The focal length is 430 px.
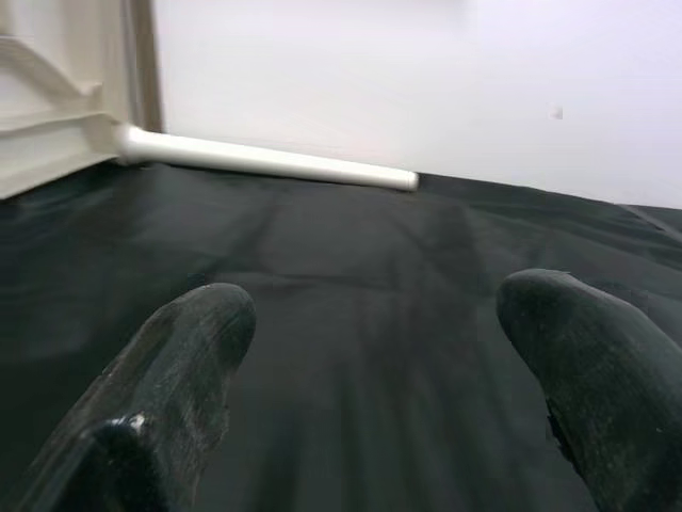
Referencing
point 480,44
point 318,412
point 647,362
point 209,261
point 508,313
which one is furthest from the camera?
point 480,44

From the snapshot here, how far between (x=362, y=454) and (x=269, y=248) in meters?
0.214

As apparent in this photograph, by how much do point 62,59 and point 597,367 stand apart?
52.7 cm

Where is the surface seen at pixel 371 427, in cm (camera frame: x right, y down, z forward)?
(1.3, 7.7, 18.5)

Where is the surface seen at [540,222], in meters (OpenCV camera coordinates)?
(0.224, -0.029, 0.481)

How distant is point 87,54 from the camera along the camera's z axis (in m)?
0.469

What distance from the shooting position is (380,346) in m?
0.241

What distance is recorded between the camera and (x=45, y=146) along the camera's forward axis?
0.422m

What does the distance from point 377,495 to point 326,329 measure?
0.357 feet

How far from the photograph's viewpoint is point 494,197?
1.835 ft

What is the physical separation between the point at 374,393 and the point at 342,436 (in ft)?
0.106

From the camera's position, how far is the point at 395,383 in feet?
0.701

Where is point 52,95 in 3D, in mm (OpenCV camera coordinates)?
(-285, -151, 424)

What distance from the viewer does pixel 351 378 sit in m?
0.214

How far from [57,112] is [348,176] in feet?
1.078

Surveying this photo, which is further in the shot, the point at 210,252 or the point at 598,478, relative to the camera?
the point at 210,252

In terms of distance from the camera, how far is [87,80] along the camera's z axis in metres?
0.474

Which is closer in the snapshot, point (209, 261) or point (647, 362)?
point (647, 362)

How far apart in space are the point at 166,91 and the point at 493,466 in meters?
0.620

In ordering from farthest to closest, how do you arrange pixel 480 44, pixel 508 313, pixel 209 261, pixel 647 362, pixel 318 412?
pixel 480 44 → pixel 209 261 → pixel 318 412 → pixel 508 313 → pixel 647 362

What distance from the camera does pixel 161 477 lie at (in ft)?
0.199

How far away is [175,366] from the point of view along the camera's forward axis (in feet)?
0.214

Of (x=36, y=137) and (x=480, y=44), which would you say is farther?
(x=480, y=44)
